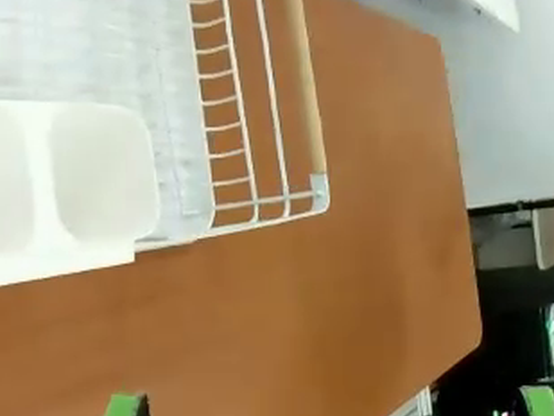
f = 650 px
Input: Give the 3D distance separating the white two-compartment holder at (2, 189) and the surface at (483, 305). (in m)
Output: 1.996
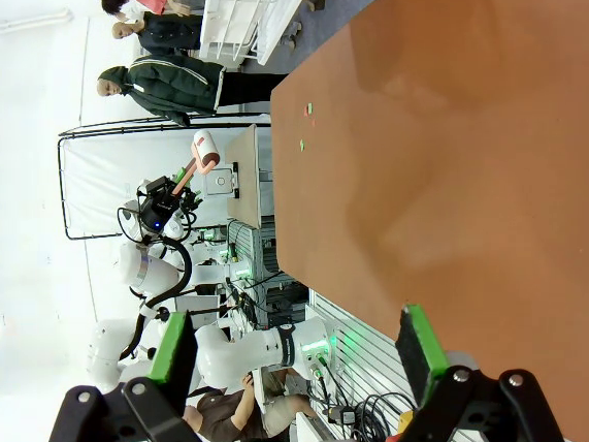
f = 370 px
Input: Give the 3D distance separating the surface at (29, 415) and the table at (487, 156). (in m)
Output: 4.232
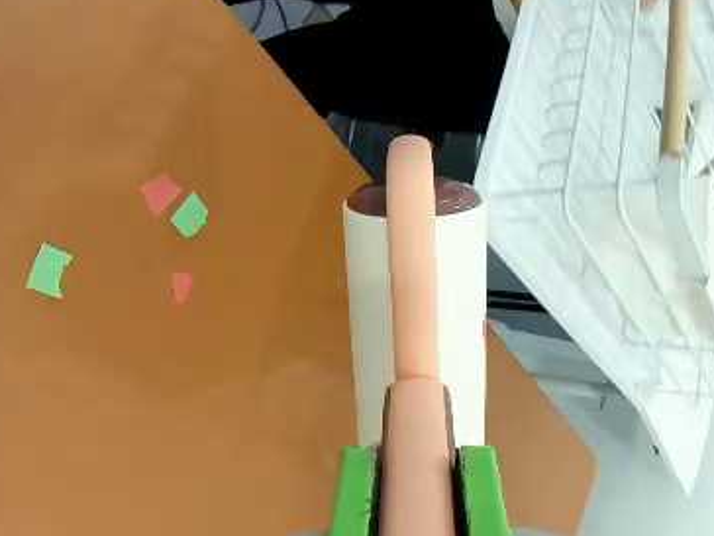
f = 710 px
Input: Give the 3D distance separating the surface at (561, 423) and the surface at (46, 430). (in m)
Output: 0.714
